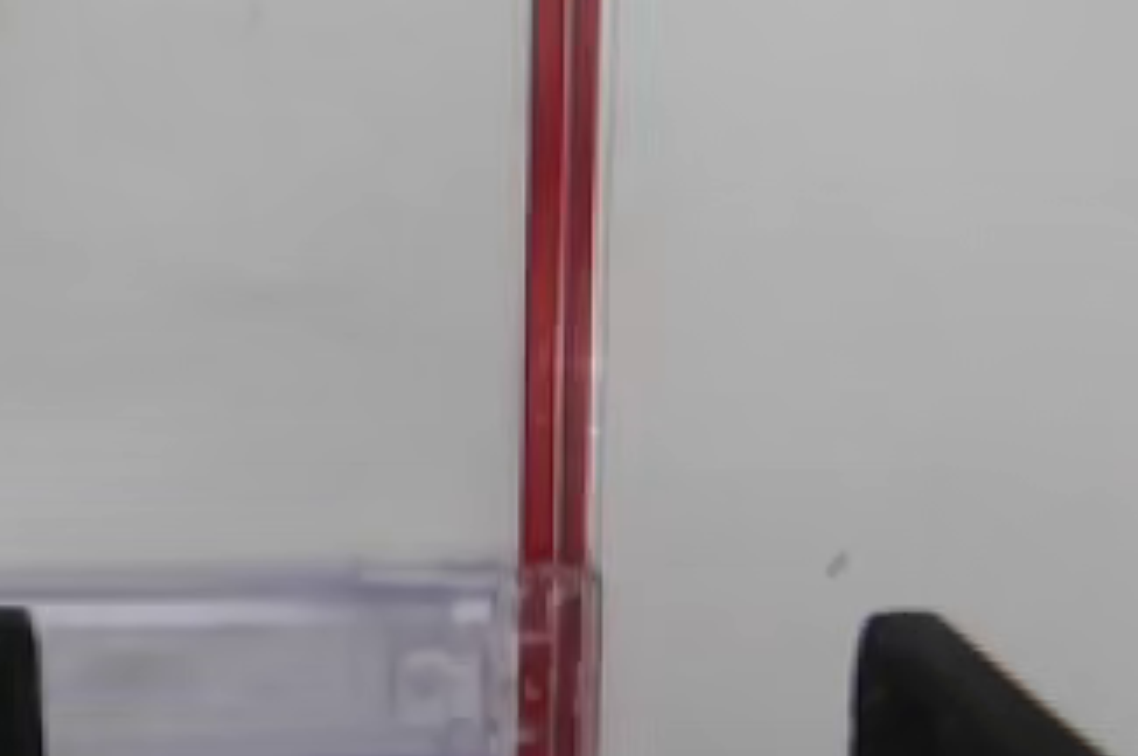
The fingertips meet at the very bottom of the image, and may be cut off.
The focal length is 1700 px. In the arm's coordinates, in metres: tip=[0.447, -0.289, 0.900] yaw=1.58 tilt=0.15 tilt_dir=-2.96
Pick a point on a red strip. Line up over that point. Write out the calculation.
Red strip: pixel (561, 187)
Going straight down, the gripper lands at: (466, 280)
Offset right in the picture ≈ 0.014 m
Offset up in the picture ≈ 0.014 m
Picture right, in the arm's axes = (cos(yaw), sin(yaw)) = (cos(1.58), sin(1.58)) = (-0.009, 1.000)
Picture up, in the arm's axes = (-sin(yaw), cos(yaw)) = (-1.000, -0.009)
Move = offset right · picture right + offset up · picture up = 0.014 · (-0.009, 1.000) + 0.014 · (-1.000, -0.009) = (-0.014, 0.014) m
Goal = tip + move = (0.447, -0.289) + (-0.014, 0.014) = (0.433, -0.275) m
Length of the move = √((-0.014)² + 0.014²) = 0.01980 m
Lined up before moving (within 0.02 m)? 0.01980 < 0.02, so yes
